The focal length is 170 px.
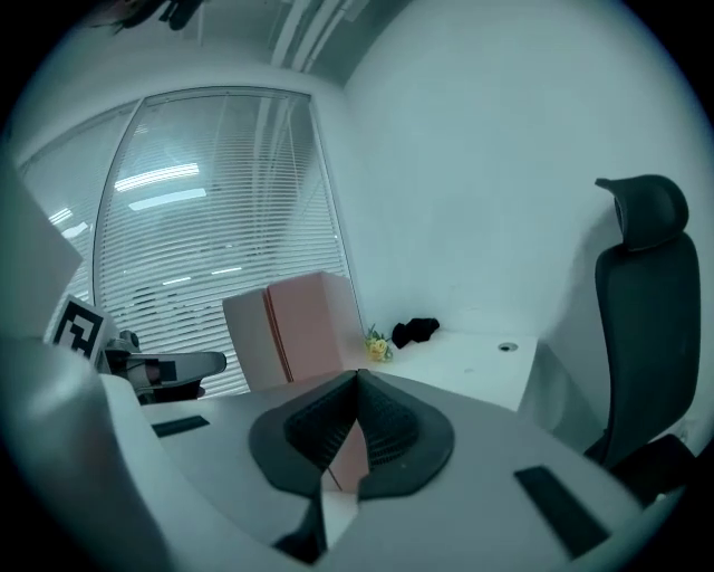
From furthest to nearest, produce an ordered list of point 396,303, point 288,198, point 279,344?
point 396,303
point 288,198
point 279,344

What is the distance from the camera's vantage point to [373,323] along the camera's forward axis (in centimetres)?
78.7

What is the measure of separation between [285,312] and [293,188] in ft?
2.551

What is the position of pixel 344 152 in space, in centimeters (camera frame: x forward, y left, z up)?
(82.7, 8.3, 77.6)

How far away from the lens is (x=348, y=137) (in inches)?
34.00

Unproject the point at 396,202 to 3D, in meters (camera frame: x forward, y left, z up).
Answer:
(0.809, -0.197, 0.433)

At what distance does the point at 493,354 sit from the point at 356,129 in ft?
4.683

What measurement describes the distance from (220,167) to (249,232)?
35.7 cm

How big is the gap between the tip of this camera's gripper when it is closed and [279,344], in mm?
88

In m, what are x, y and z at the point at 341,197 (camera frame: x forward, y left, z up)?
(0.781, 0.082, 0.445)

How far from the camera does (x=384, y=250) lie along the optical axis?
0.877m

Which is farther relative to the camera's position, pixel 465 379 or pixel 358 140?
pixel 358 140

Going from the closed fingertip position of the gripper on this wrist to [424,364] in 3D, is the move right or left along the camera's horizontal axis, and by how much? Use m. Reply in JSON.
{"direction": "right", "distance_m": 0.226}

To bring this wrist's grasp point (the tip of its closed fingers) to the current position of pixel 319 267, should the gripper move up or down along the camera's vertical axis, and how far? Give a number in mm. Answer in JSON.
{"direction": "up", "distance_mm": 138}

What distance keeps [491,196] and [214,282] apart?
102.5 cm

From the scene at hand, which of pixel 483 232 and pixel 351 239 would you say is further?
pixel 351 239

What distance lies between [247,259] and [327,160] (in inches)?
25.95

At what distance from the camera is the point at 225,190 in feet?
1.760

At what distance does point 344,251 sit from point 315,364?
656 millimetres

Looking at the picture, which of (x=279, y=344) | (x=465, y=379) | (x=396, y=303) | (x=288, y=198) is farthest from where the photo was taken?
(x=396, y=303)

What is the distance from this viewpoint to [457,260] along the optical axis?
0.625m

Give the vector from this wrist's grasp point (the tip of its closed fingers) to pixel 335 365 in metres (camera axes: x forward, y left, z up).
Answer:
(0.046, 0.015, -0.023)

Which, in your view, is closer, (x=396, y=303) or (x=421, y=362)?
(x=421, y=362)

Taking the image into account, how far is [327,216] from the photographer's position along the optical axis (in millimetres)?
793

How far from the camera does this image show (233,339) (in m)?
0.160

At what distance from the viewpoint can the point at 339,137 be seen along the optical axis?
2.707 feet

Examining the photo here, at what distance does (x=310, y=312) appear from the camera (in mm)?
150
